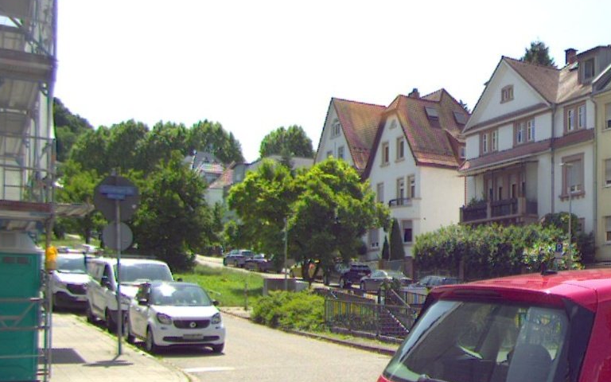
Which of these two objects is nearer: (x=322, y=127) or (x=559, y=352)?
(x=559, y=352)

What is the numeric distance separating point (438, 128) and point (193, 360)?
48855mm

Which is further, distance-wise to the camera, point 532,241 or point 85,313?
point 532,241

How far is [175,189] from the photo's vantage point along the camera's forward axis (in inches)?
2031

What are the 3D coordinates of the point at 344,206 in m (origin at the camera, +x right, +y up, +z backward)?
(1.74, -0.66, -34.46)

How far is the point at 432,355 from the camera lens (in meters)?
3.69

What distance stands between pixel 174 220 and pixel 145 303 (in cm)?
3206

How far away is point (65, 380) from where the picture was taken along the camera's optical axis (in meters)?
12.5

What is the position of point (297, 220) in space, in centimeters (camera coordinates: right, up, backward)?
(-23, -124, -3498)

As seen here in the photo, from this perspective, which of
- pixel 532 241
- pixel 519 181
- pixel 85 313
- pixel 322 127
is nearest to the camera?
pixel 85 313

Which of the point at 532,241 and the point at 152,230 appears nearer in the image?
the point at 532,241

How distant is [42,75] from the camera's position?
485 inches

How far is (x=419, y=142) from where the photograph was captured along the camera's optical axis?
2358 inches

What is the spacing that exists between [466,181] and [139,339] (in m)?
35.9

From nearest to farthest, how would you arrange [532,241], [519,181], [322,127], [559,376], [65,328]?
[559,376], [65,328], [532,241], [519,181], [322,127]

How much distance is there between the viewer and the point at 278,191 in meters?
36.8

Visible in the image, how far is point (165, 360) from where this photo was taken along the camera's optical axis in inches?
603

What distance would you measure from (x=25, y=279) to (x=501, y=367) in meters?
11.4

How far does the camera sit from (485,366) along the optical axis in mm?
2543

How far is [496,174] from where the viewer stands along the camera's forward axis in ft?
163

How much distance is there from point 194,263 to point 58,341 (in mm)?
30191

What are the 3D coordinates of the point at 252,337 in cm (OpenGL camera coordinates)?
(-133, -367, -2066)

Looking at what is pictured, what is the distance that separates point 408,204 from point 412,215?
82 centimetres
